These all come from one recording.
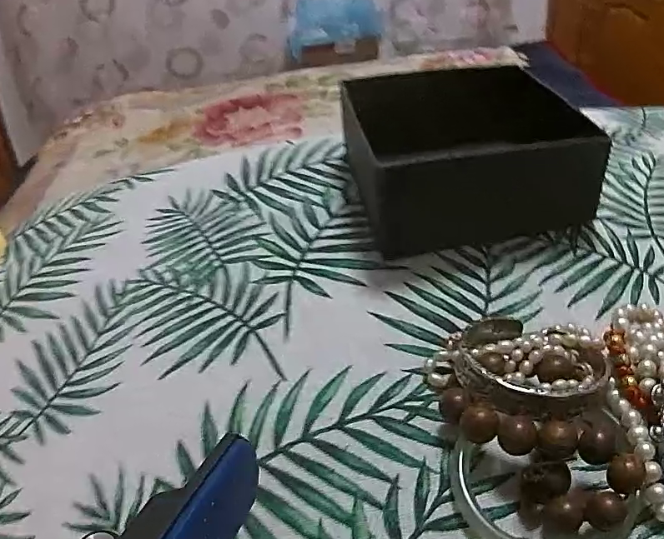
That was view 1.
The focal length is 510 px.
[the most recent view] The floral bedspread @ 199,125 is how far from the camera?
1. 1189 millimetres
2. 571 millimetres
1
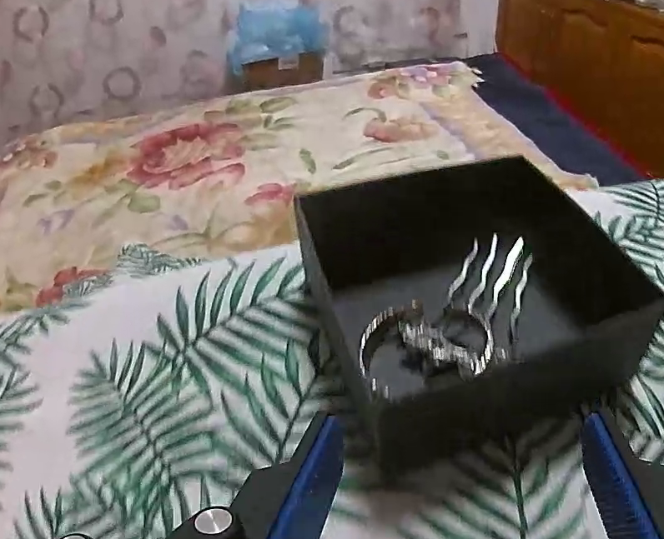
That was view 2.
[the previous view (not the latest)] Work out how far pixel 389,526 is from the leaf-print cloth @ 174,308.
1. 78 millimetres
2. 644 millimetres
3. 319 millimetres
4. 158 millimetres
4
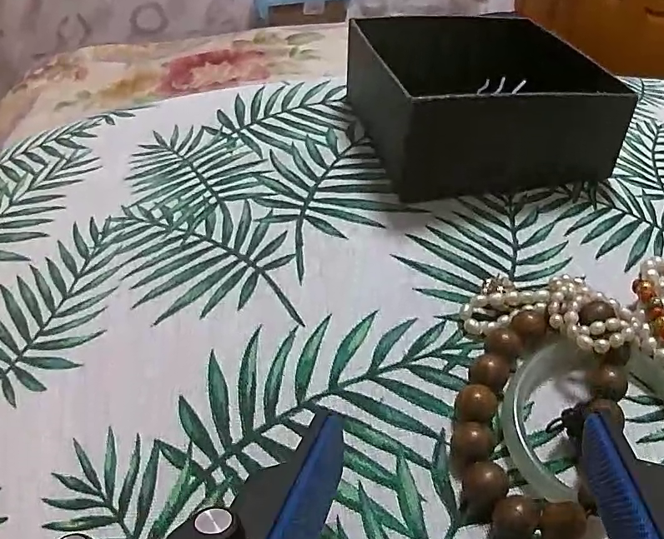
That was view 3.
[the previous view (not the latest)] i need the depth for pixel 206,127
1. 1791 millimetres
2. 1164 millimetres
2
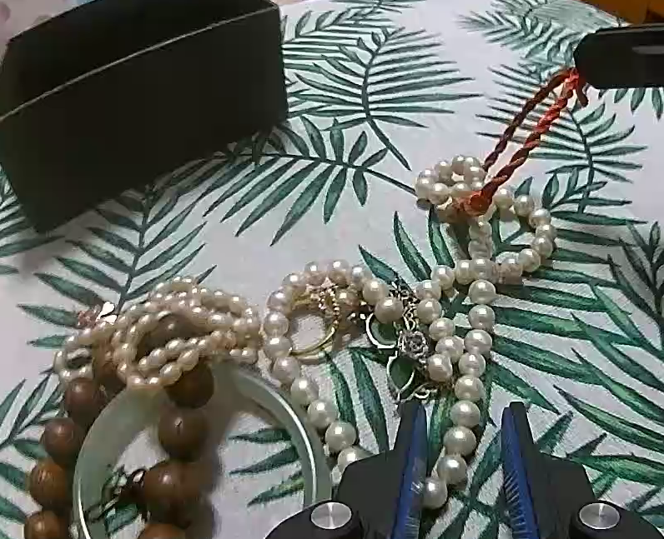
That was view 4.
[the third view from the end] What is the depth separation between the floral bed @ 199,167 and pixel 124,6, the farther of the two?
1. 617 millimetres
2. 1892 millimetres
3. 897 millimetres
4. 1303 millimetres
1
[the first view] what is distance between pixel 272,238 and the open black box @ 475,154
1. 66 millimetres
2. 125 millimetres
2
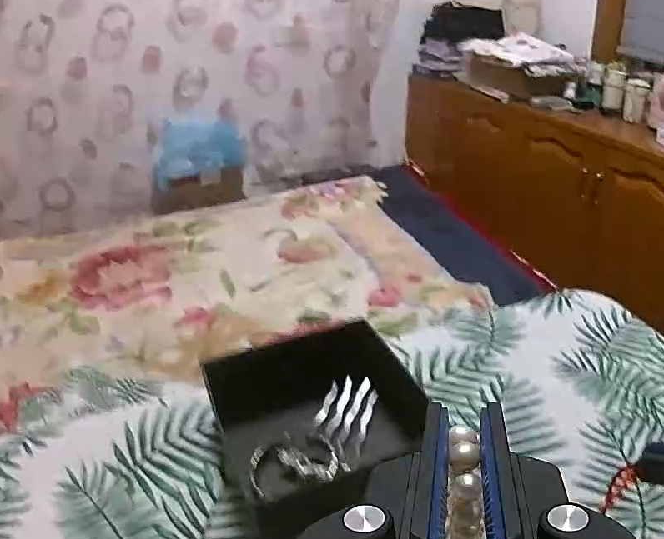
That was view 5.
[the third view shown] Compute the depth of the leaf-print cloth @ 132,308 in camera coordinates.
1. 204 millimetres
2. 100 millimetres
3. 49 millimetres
1
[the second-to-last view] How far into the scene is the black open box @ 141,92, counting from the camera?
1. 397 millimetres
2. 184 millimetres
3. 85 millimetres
2
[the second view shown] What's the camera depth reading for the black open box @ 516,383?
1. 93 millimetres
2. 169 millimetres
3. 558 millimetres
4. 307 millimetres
2
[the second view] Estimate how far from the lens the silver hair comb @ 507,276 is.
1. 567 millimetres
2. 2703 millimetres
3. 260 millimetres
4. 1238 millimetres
3
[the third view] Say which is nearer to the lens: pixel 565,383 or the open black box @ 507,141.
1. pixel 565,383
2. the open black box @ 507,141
1
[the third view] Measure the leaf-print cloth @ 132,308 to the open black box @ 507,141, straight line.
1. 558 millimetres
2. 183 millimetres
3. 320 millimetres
2
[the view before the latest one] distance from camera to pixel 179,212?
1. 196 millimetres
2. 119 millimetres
1
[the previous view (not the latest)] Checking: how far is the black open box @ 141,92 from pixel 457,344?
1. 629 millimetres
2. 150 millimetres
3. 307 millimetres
2
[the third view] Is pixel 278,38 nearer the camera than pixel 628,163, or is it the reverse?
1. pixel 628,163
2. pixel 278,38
1
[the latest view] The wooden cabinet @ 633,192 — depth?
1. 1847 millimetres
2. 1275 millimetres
2
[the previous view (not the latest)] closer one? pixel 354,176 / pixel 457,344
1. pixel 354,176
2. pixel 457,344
2
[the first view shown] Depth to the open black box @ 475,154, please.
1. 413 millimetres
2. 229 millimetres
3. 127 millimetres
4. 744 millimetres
2
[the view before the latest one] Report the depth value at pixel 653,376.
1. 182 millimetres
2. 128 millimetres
2
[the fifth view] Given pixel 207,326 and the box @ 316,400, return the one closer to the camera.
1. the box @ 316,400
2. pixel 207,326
1
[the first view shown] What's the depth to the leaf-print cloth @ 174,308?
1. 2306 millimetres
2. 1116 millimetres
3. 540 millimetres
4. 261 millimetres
4
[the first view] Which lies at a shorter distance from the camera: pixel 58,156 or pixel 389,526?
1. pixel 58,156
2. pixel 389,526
2
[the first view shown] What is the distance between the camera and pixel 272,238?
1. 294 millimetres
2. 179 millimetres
1
